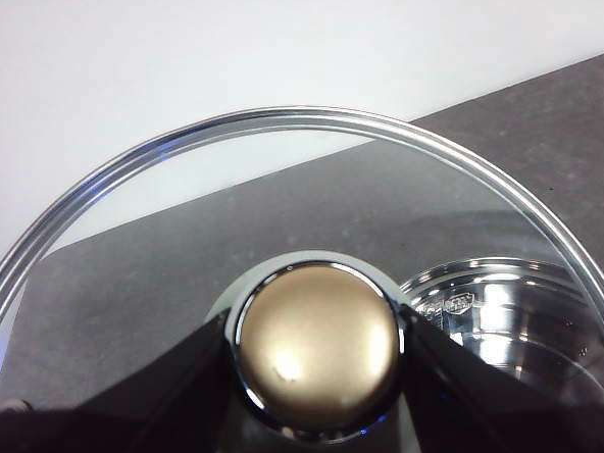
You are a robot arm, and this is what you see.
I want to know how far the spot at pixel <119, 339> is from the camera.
63.6 cm from the camera.
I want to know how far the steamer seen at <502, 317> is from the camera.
37.6 cm from the camera.
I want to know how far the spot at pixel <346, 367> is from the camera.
10.1 cm from the camera.
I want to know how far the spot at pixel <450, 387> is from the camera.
8.8 cm from the camera.
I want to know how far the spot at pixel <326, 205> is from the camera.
74.9 cm from the camera.
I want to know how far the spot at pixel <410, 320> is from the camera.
11.7 cm from the camera.
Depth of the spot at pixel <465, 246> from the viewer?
Looks like 61.0 cm.
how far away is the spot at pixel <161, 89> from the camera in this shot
Estimated at 70.3 cm.
